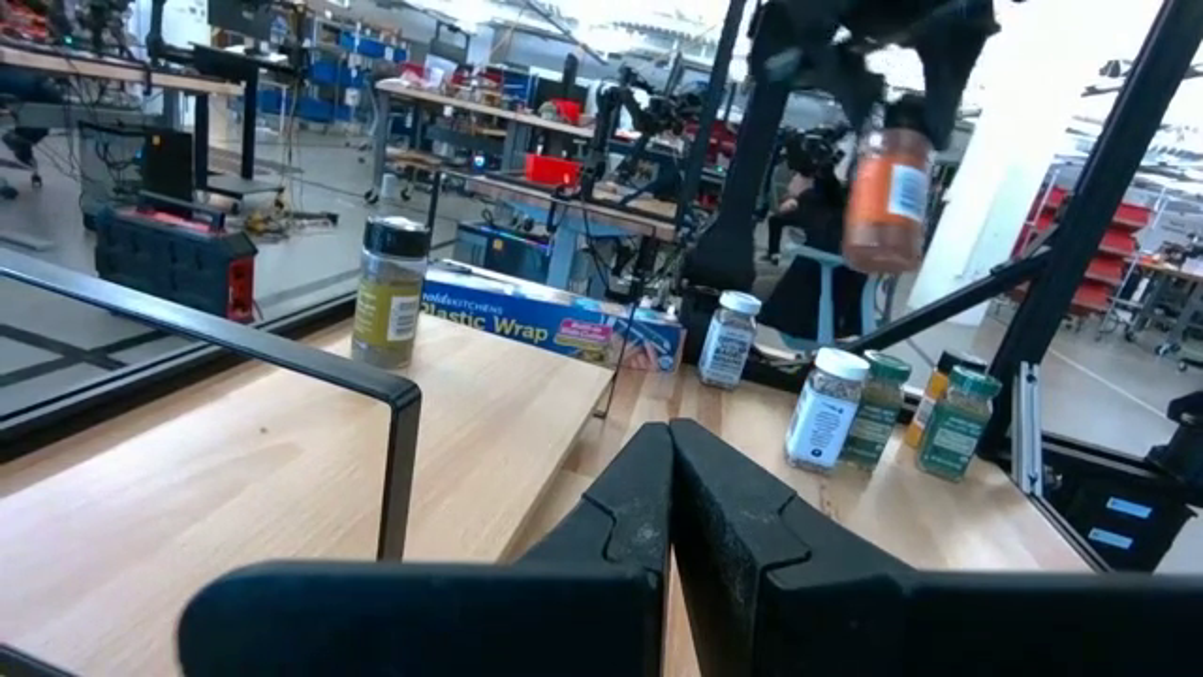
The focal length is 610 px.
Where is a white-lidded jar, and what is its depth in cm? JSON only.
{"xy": [829, 401], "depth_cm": 53.2}
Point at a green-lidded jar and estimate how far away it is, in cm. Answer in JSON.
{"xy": [963, 412], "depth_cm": 59.9}
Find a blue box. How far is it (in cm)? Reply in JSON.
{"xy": [574, 326], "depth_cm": 68.0}
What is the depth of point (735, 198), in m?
0.698
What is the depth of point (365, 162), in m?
3.998
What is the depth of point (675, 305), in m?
0.801
